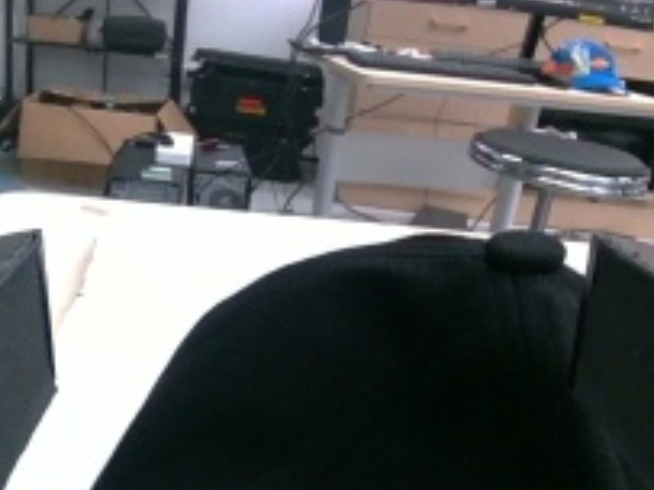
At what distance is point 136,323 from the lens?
322 millimetres

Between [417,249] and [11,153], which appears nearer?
[417,249]

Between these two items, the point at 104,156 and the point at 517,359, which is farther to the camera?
the point at 104,156

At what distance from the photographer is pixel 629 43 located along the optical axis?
2782 millimetres

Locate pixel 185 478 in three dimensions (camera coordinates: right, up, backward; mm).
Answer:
(-32, -53, -157)

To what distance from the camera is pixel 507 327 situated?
14.3 cm

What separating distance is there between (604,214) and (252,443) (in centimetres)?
309.8

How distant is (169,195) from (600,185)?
0.86 metres

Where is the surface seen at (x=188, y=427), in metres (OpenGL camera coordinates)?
(-0.033, -0.042, -0.161)

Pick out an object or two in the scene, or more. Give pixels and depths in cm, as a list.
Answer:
- black cap (401, 446): 15.0 cm

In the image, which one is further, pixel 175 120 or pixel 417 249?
pixel 175 120

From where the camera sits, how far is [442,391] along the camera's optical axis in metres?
0.15

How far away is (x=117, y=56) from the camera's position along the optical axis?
309.3cm

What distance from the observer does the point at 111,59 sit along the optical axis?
3.10 meters

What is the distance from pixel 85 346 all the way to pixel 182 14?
293.4 centimetres

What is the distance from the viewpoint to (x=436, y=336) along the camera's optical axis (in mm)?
152

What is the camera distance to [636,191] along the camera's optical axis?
130.9 centimetres

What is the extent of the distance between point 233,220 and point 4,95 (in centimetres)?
291.6
